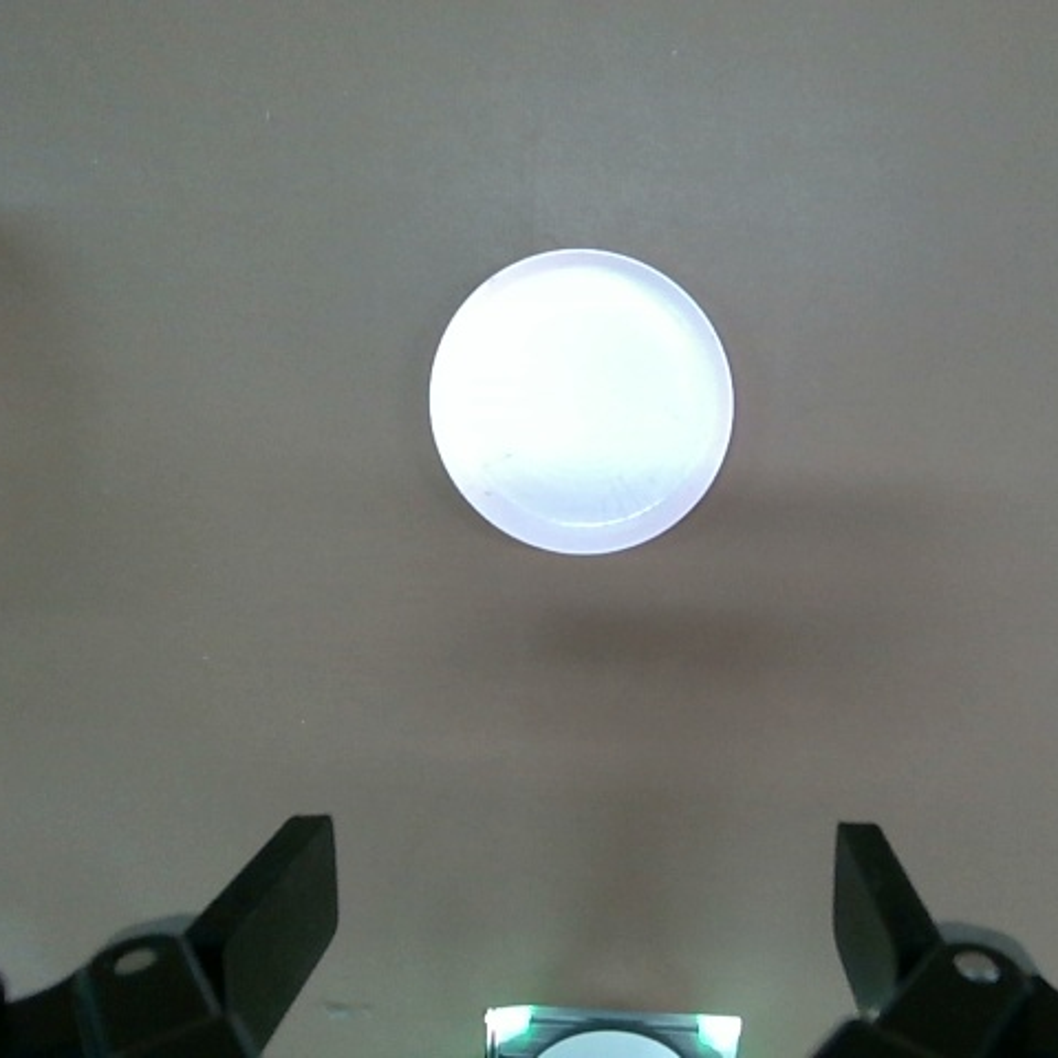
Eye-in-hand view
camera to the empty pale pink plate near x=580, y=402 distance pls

53.1 centimeters.

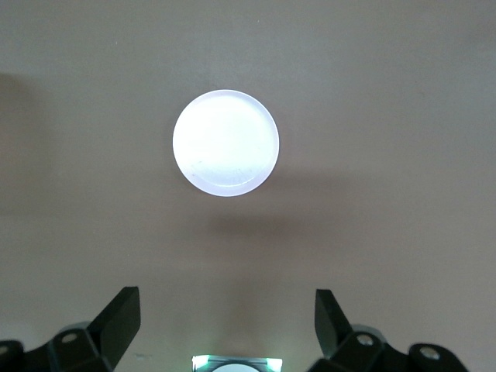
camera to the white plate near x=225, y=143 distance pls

53.3 centimeters.

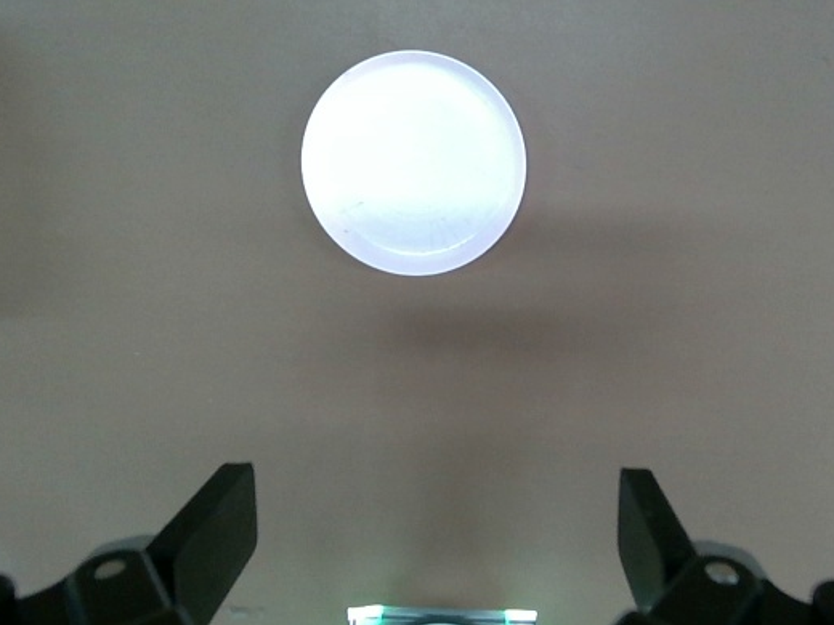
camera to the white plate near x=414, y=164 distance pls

52.3 centimeters.

